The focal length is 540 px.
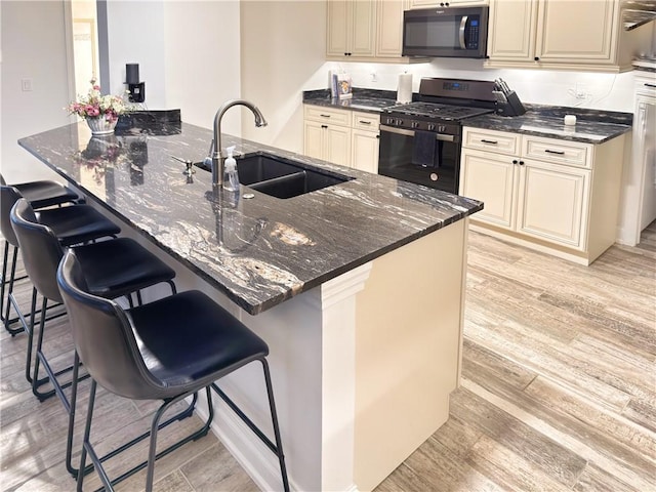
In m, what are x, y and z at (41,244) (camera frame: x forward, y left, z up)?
(1.84, 0.97, 0.01)

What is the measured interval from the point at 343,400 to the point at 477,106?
3.88 m

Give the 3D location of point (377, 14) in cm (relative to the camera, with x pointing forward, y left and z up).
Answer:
(525, -48, 224)

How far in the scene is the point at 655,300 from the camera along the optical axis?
3.41m

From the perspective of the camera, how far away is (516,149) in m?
4.07

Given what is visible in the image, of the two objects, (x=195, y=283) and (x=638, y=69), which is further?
(x=638, y=69)

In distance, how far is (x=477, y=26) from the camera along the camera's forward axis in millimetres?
4406

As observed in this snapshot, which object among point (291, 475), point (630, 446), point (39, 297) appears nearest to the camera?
point (291, 475)

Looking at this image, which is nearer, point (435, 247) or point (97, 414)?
point (435, 247)

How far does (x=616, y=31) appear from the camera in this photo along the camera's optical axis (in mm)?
3619

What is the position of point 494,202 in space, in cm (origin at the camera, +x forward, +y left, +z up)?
(433, -133, 35)

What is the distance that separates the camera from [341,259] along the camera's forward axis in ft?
5.07

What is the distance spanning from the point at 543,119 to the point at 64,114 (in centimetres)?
410

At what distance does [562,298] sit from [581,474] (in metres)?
1.59

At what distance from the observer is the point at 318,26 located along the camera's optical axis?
5758 millimetres

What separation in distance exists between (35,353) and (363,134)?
3.47m

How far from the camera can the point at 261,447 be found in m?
1.96

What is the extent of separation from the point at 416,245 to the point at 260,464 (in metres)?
0.97

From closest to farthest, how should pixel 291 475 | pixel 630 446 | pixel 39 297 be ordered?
pixel 291 475
pixel 630 446
pixel 39 297

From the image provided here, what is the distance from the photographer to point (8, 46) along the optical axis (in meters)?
4.43

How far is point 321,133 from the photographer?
575cm

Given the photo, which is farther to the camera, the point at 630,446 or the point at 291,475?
the point at 630,446

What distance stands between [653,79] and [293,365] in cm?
354
